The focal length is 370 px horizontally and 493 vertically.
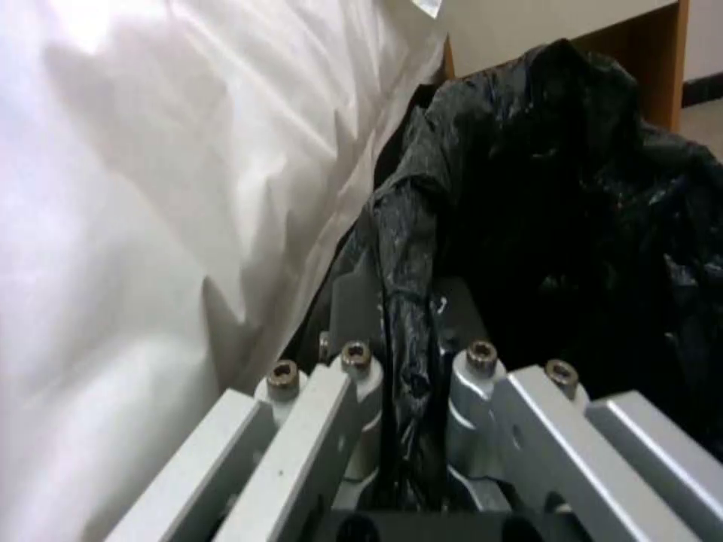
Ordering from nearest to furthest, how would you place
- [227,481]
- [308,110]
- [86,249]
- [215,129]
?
[227,481] → [86,249] → [215,129] → [308,110]

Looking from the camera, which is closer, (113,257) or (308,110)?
(113,257)

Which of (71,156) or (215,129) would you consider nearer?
(71,156)

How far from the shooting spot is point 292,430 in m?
0.078

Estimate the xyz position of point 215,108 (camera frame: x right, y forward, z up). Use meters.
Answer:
(-0.079, 0.199, 0.066)

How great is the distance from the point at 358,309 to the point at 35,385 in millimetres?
102

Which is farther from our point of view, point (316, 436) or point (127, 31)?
point (127, 31)

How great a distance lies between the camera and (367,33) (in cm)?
42.9

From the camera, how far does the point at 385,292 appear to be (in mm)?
120

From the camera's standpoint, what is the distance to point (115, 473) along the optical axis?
0.124 m

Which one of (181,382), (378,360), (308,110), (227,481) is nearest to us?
(227,481)

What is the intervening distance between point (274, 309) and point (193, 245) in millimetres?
67

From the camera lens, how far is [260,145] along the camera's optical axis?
22.3 centimetres

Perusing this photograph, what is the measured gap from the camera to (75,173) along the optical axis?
5.08 inches

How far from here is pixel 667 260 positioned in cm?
17.4

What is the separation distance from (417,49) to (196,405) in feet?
1.709

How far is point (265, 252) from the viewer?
207 millimetres

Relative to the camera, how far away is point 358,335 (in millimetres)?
108

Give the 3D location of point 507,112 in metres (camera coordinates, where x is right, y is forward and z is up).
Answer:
(0.062, 0.155, 0.050)

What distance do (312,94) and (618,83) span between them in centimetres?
20.3

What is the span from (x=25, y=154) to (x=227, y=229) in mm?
79

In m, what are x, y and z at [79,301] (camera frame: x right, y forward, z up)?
(-0.096, 0.124, -0.008)

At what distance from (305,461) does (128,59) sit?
0.515ft
